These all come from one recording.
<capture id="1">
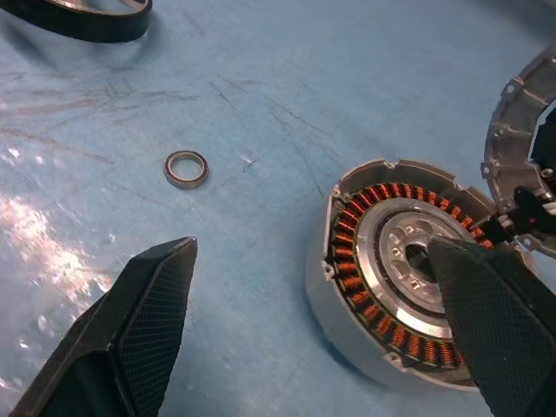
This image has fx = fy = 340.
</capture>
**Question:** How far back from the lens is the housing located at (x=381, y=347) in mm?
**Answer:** 119 mm

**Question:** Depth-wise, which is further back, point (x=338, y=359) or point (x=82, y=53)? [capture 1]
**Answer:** point (x=82, y=53)

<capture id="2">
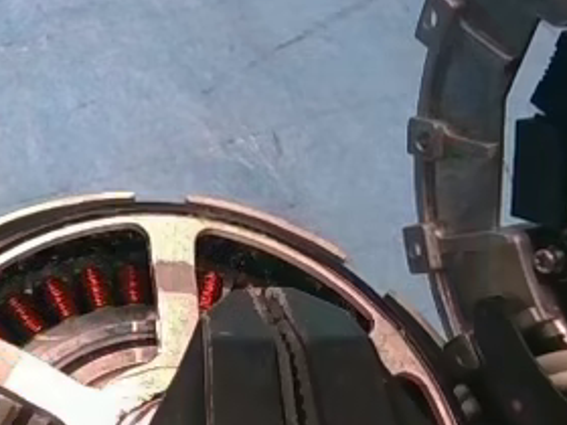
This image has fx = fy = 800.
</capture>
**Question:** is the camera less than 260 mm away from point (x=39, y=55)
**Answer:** yes

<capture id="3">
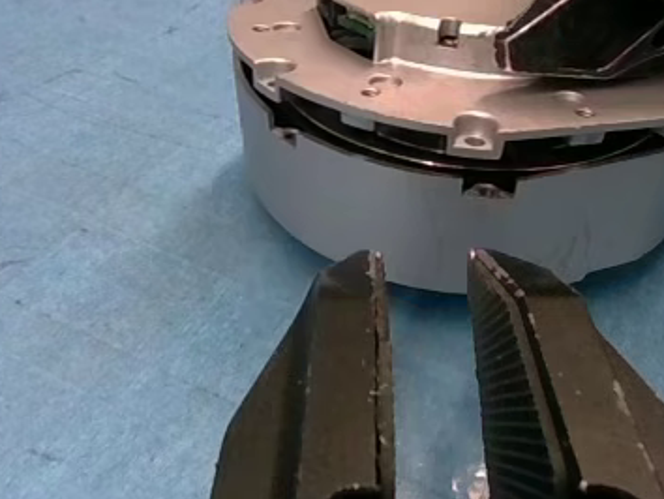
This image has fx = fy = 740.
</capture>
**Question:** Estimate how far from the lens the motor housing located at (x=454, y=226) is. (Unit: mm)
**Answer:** 121 mm

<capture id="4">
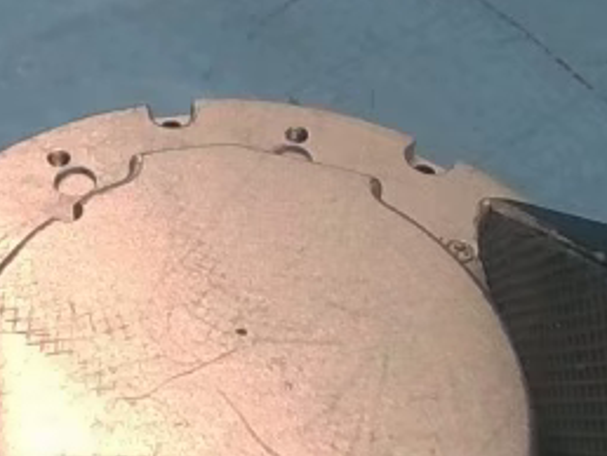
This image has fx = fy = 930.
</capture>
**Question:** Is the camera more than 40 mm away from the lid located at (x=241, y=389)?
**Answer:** yes

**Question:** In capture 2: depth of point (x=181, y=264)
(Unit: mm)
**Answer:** 115 mm

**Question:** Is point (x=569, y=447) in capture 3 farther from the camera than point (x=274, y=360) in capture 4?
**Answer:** no

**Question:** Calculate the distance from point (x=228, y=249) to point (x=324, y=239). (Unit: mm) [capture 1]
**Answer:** 44 mm

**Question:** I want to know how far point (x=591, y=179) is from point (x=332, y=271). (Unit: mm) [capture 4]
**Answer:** 93 mm

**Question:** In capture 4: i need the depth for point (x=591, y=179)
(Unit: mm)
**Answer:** 181 mm

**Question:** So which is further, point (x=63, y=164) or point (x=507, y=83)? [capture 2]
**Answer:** point (x=63, y=164)

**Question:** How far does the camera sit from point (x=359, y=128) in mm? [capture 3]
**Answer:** 118 mm

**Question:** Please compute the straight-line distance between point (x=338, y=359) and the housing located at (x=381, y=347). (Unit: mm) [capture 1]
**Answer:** 29 mm

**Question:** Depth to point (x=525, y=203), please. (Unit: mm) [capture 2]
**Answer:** 113 mm

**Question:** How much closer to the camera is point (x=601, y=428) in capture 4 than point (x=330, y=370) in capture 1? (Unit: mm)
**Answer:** 53 mm

